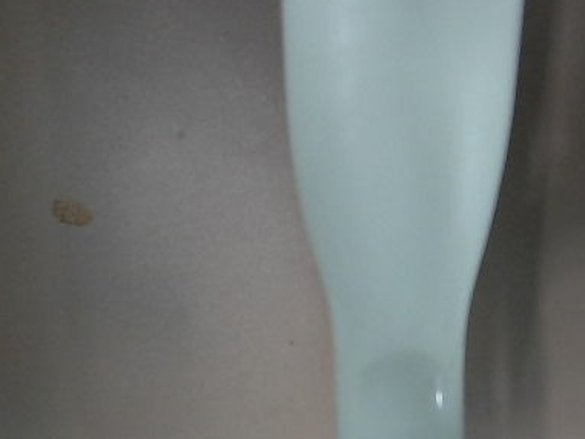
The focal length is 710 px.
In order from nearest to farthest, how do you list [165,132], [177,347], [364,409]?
[364,409]
[165,132]
[177,347]

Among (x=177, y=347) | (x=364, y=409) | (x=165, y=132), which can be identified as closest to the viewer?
(x=364, y=409)

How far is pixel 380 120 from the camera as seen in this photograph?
13.8cm

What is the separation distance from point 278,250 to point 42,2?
85 mm

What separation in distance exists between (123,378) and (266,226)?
0.066 m

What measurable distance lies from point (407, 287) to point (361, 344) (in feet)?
0.047

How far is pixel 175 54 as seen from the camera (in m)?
0.180

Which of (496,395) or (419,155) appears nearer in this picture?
(419,155)

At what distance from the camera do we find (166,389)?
8.57 inches

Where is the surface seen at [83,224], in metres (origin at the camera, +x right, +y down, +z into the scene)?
(-0.056, 0.002, 0.198)

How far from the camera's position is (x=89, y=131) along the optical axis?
18.8 centimetres

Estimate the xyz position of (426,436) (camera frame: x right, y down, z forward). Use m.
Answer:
(0.025, 0.041, 0.131)

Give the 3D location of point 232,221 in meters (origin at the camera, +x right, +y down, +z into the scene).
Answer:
(-0.016, 0.001, 0.197)

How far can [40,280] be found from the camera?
20.5 centimetres

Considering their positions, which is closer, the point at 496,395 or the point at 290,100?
the point at 290,100

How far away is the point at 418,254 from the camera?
13.8cm

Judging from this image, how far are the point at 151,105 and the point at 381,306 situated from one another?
0.278 feet

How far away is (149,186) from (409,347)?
90 mm

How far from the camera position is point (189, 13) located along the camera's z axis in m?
0.177

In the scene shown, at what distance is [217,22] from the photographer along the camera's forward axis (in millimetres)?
177

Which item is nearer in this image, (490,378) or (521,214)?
(521,214)

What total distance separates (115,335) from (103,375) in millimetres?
15

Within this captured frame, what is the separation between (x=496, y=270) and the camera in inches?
7.90
